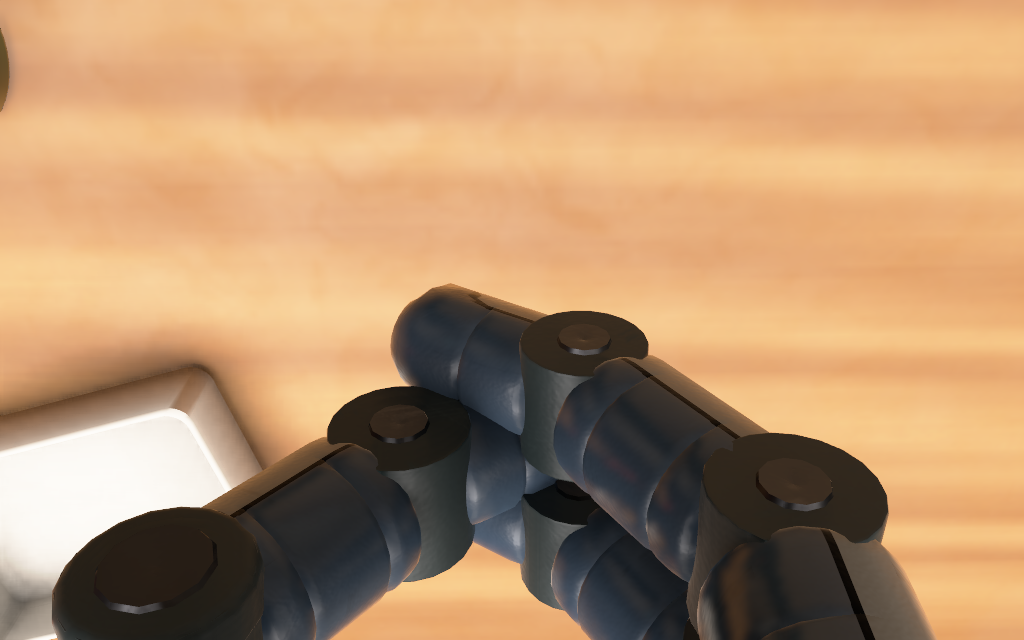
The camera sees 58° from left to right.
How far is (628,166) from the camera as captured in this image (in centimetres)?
30.2

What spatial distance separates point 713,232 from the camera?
1.033ft

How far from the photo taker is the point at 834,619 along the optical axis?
2.44 inches

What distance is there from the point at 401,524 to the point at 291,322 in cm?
25.0

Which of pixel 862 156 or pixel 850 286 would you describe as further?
pixel 850 286

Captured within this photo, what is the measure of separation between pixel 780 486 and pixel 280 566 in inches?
1.73

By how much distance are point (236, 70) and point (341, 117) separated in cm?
3.5

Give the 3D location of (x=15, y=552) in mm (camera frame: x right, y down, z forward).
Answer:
(-206, 96, 380)

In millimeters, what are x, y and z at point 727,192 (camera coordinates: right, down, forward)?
(72, -43, 308)

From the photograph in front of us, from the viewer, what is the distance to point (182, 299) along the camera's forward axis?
0.325 meters

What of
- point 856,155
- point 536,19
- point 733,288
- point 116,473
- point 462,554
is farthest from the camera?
point 116,473

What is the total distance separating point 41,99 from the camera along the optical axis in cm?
28.9

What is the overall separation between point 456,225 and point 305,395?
0.091m

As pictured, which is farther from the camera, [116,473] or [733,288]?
[116,473]

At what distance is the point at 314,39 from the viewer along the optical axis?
0.281 meters

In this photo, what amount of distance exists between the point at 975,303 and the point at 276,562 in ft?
1.025

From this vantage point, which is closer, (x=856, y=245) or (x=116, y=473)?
(x=856, y=245)

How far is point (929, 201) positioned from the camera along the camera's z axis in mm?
310

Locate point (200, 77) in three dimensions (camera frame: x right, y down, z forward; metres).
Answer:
(-0.097, -0.076, 0.286)

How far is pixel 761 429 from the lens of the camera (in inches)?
3.28

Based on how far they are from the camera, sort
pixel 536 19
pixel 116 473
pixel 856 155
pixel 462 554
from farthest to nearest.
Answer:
pixel 116 473 > pixel 856 155 > pixel 536 19 > pixel 462 554

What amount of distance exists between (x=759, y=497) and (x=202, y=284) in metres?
0.281

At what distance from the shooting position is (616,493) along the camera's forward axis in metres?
0.085
